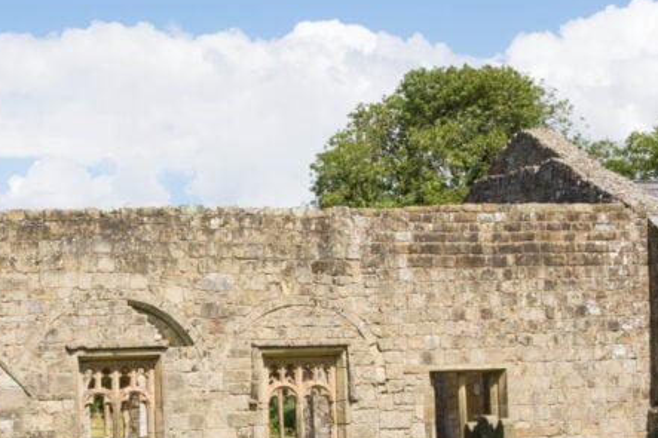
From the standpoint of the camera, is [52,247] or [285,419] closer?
[52,247]

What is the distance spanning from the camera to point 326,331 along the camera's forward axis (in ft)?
61.3

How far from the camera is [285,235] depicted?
61.0 feet

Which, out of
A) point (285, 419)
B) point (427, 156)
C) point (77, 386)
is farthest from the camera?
point (427, 156)

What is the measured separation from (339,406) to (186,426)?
1.97m

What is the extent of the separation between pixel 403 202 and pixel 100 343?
2394cm

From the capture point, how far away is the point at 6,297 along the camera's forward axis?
17.3 metres

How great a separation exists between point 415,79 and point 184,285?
2601 cm

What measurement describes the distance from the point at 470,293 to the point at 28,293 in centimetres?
546

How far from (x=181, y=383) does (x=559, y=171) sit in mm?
6833

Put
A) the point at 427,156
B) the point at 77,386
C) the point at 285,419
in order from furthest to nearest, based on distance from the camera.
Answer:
the point at 427,156 → the point at 285,419 → the point at 77,386

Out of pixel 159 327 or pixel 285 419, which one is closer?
pixel 159 327

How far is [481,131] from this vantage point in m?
42.7

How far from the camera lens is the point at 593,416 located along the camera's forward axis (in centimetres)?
1984

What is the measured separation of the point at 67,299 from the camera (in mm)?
17514

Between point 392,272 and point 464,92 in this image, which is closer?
point 392,272

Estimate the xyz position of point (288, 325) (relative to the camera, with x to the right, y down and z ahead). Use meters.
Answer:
(-0.48, 1.26, 18.53)

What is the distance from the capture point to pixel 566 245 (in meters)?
19.9

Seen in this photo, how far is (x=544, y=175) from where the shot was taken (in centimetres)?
2237

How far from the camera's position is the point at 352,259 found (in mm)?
18910

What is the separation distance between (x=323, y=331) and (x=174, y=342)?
184 centimetres

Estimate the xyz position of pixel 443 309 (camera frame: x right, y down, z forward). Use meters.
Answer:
(1.39, 1.10, 19.26)

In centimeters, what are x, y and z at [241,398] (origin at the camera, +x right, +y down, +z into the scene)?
(-102, 208, 1819)
